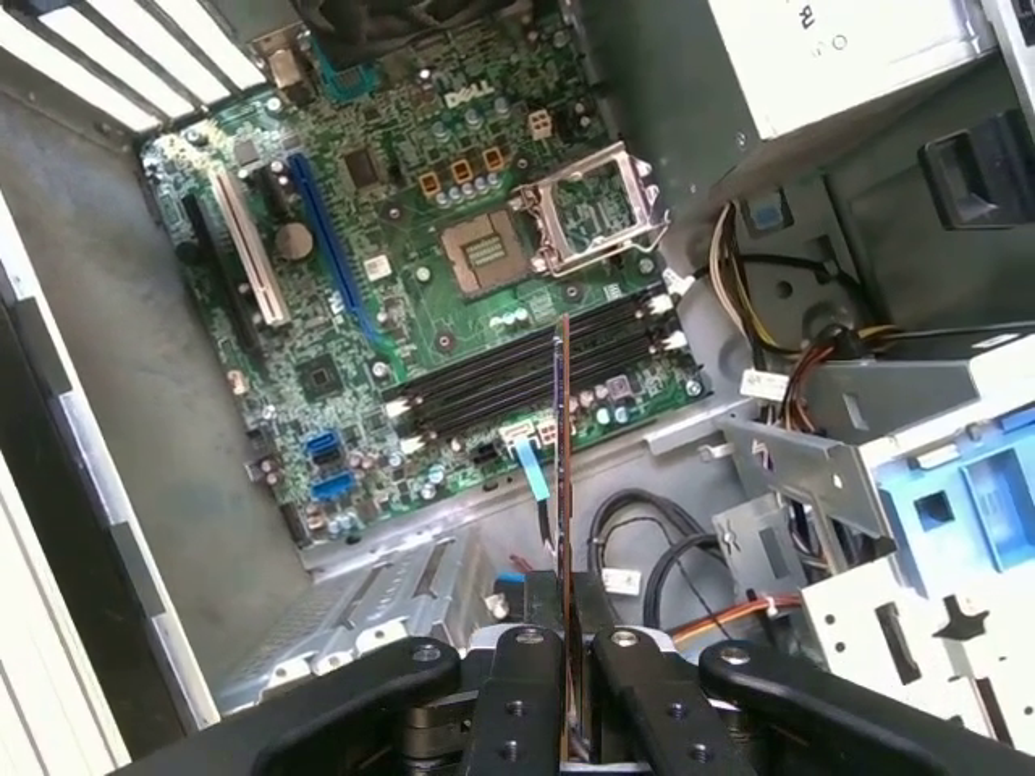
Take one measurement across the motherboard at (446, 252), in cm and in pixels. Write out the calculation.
Real size: about 24.8 cm
Opposite edges: (211, 334), (645, 183)
Size in pixels = sqrt((645 - 211)^2 + (334 - 183)^2) = 460 px
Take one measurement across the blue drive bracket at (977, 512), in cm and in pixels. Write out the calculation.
Real size: about 4.4 cm
Opposite edges: (949, 441), (1001, 573)
Size in pixels = sqrt((1001 - 949)^2 + (573 - 441)^2) = 142 px
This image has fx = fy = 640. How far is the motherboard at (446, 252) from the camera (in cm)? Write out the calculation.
Distance = focal length * real size / size in pixels = 640 * 24.8 / 460 = 34.5 cm
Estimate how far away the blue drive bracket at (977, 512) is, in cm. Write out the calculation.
Distance = focal length * real size / size in pixels = 640 * 4.4 / 142 = 19.8 cm
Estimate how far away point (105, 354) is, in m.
0.264
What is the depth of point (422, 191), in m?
0.349
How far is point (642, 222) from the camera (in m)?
0.326
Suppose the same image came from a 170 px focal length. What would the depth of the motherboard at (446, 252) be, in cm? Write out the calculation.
Distance = focal length * real size / size in pixels = 170 * 24.8 / 460 = 9.2 cm
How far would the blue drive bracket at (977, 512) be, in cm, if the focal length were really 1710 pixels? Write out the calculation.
Distance = focal length * real size / size in pixels = 1710 * 4.4 / 142 = 53.0 cm
